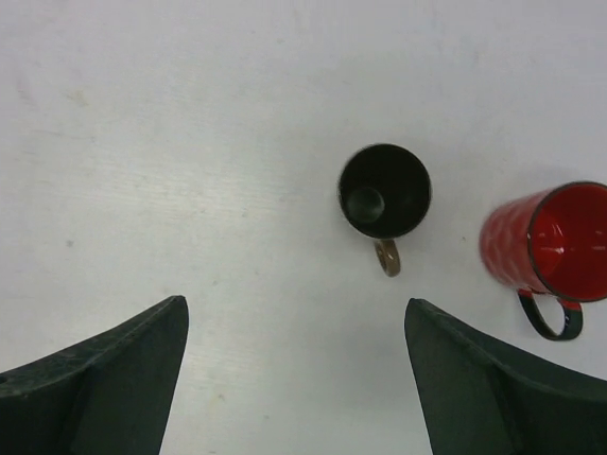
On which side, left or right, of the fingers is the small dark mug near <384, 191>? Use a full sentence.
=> Relative to the gripper, the small dark mug near <384, 191> is on the right.
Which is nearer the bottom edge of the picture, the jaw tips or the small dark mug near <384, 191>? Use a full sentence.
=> The jaw tips are closer to the bottom edge than the small dark mug near <384, 191>.
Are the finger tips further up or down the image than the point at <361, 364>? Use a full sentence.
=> The finger tips are further up in the image.
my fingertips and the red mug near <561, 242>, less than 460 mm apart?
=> yes
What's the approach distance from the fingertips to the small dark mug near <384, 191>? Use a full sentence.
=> In the gripper's forward direction, the gap from the tips to the small dark mug near <384, 191> measures 0.190 m.
